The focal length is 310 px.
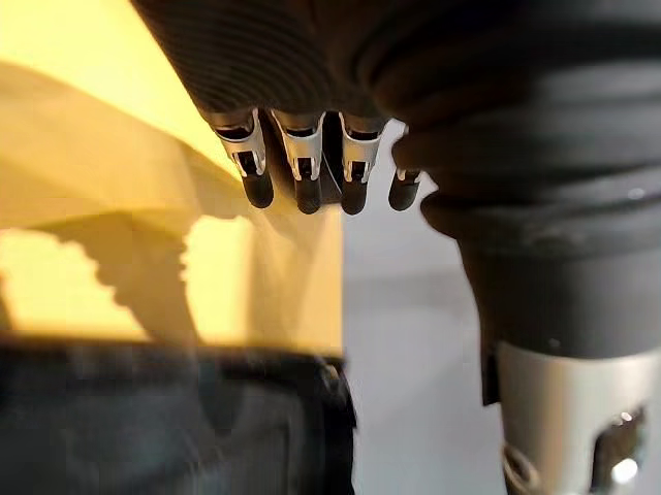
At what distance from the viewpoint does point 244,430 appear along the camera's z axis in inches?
5.94

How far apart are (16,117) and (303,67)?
0.306 ft

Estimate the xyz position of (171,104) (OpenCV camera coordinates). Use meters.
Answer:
(-0.072, -0.066, 0.135)

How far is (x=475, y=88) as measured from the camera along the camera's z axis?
4.9cm

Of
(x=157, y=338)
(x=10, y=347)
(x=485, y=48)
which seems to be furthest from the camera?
(x=157, y=338)

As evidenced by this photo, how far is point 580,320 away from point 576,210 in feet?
0.063

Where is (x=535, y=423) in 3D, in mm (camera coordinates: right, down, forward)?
(40, 34, 64)

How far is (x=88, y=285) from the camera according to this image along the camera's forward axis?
108 millimetres

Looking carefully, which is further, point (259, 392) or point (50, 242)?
point (259, 392)

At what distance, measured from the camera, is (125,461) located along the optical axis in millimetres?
100

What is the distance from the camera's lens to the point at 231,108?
0.084 meters

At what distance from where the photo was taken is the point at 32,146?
96 mm

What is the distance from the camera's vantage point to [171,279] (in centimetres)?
13.4

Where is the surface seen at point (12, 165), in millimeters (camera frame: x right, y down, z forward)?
(-97, -27, 92)

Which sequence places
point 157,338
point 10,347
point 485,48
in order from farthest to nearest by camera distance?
point 157,338 → point 10,347 → point 485,48

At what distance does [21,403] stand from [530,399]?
12.8cm

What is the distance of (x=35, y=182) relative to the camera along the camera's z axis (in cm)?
9.7

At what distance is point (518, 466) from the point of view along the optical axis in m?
0.069

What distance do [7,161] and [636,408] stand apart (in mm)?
165

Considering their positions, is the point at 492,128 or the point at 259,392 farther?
the point at 259,392

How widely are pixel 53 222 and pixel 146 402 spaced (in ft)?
0.225

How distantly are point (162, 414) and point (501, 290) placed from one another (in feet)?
0.405

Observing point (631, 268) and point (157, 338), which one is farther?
point (157, 338)
